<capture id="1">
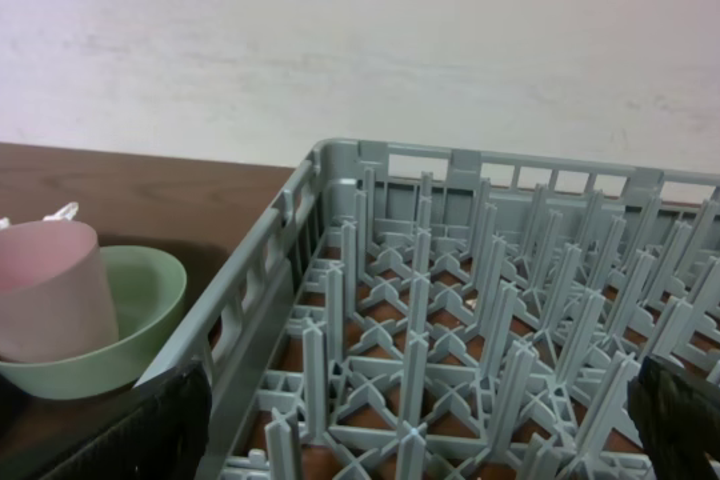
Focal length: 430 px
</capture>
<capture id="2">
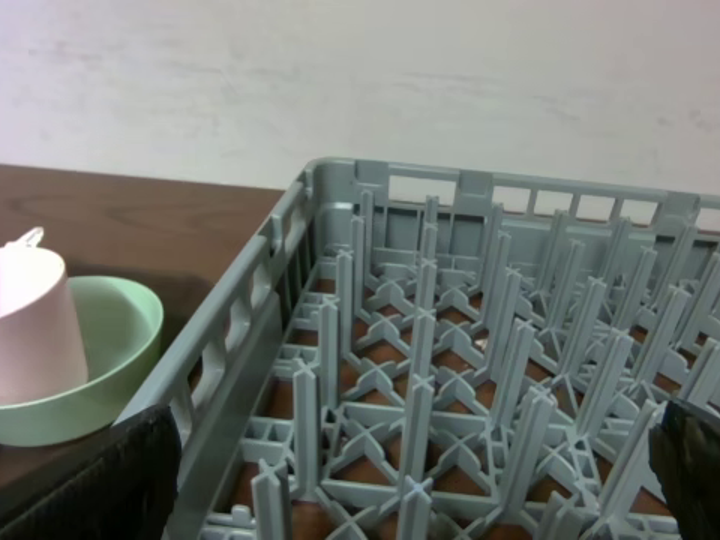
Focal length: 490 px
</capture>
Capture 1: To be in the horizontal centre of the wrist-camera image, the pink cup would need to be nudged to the right.
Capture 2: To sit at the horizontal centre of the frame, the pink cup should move right.
